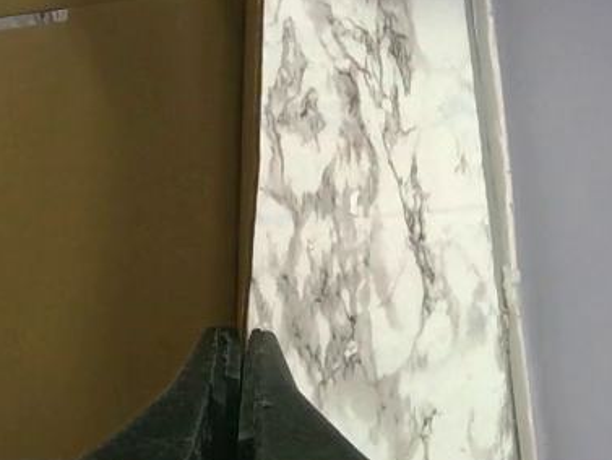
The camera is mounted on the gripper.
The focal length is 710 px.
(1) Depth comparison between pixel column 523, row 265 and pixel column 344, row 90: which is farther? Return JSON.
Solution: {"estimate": "pixel column 523, row 265"}
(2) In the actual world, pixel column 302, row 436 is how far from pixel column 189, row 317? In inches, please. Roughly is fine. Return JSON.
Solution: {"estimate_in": 4}
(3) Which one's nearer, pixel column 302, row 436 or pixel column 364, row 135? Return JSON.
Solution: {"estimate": "pixel column 302, row 436"}
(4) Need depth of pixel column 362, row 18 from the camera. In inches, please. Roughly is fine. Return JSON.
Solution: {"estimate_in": 17}
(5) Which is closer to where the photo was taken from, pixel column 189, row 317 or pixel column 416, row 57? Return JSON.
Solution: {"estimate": "pixel column 189, row 317"}
